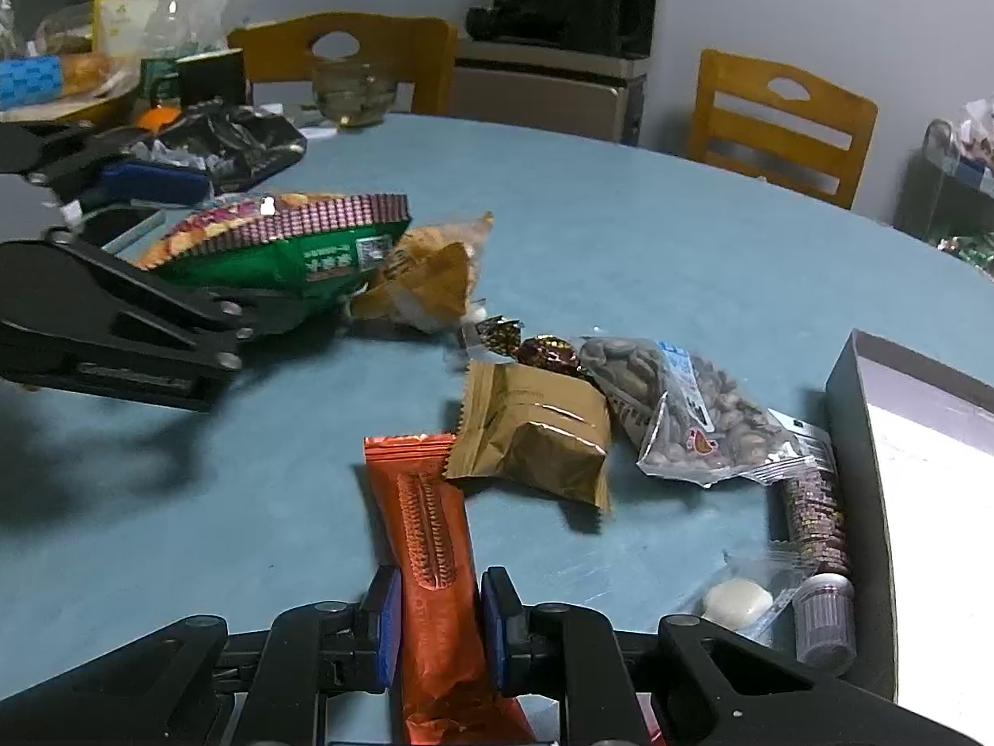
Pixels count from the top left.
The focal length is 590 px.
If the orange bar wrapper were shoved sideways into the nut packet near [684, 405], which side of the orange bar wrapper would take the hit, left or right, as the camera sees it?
right
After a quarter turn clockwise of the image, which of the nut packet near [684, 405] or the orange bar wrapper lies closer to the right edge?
the nut packet
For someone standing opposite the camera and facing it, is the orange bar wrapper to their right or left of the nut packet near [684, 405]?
right
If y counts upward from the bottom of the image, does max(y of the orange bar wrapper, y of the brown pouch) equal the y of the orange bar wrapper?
no
